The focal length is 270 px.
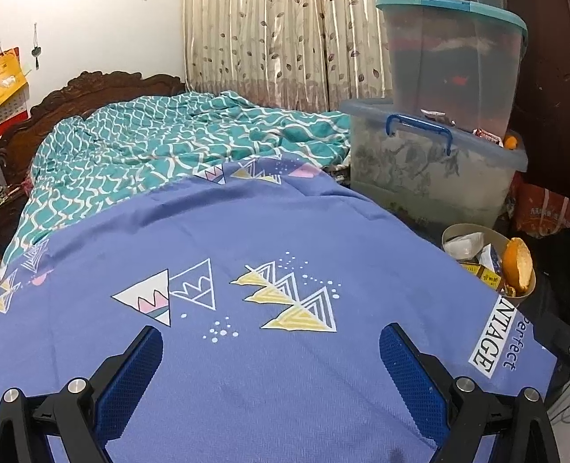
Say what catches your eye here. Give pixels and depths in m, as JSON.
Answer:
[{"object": "blue bedsheet", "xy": [280, 401], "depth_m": 0.204}]

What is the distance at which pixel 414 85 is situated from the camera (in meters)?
0.527

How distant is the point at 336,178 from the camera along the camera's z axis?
737 mm

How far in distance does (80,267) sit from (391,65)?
0.787 metres

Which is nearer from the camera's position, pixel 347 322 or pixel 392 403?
pixel 392 403

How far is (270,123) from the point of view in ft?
3.641

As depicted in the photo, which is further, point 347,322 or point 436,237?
point 436,237

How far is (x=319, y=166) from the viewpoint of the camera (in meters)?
0.680

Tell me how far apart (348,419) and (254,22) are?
1.922m

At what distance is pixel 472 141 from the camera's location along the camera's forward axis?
1.356 feet

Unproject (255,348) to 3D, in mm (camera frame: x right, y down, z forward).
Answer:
(-29, 117, 254)

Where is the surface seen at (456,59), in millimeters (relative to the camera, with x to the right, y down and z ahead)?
(375, -385, 417)

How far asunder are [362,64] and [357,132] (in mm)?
774

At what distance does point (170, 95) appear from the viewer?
2.082m

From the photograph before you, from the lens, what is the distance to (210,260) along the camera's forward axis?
1.249 ft

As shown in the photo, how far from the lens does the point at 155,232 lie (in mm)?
455

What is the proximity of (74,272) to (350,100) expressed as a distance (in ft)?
2.316

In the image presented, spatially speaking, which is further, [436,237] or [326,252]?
[436,237]
